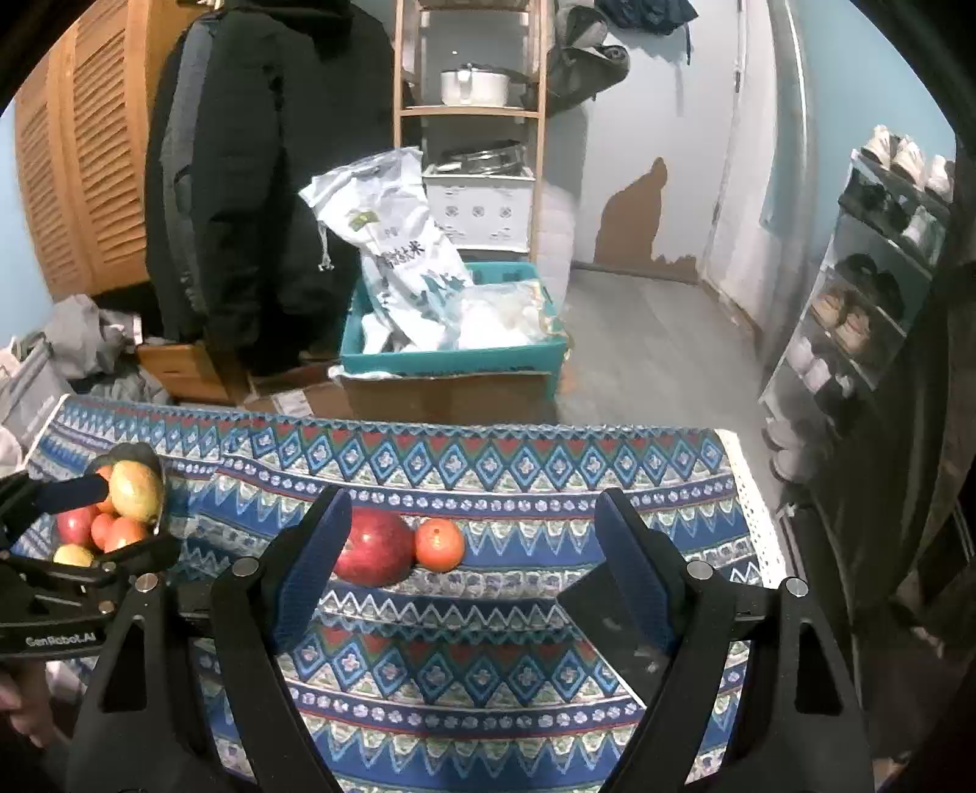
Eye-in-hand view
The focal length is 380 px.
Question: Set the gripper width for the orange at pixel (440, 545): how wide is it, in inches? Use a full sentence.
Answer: The physical width of the orange at pixel (440, 545) comes out to 1.6 in.

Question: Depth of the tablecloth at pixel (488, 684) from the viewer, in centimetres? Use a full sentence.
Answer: The camera is separated from the tablecloth at pixel (488, 684) by 23.2 cm.

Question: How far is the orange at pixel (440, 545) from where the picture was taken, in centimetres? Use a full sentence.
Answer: The distance from the camera to the orange at pixel (440, 545) is 28.8 cm.

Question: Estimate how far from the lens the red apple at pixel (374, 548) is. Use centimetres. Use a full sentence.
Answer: From the viewpoint of this photo, the red apple at pixel (374, 548) is 26.1 cm away.

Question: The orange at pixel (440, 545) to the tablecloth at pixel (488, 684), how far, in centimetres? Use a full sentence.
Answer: The vector from the orange at pixel (440, 545) to the tablecloth at pixel (488, 684) has a length of 12.6 cm.

